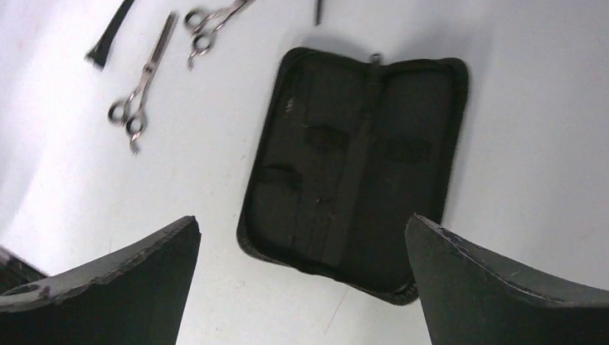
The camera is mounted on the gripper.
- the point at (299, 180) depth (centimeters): 35
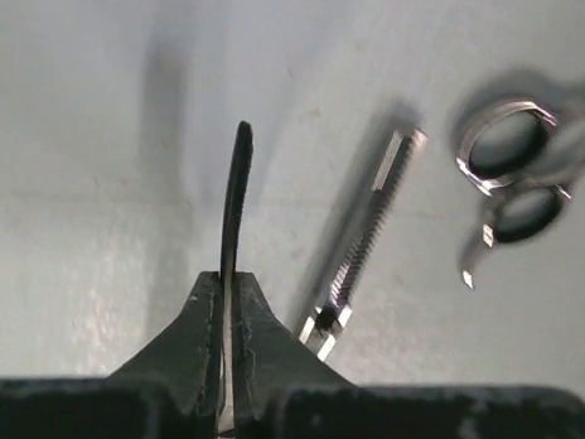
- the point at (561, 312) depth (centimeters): 22
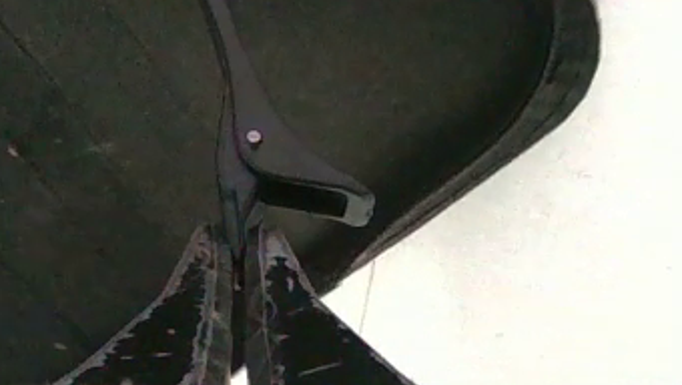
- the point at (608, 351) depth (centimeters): 21
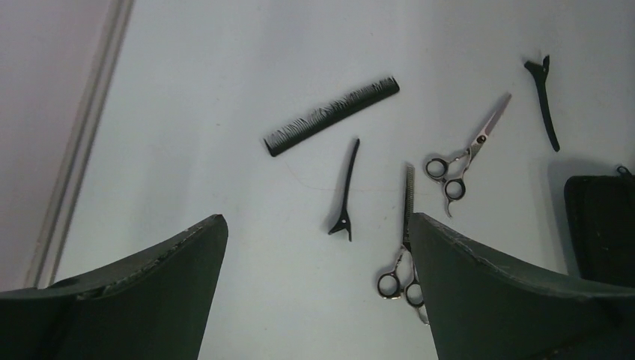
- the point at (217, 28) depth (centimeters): 41
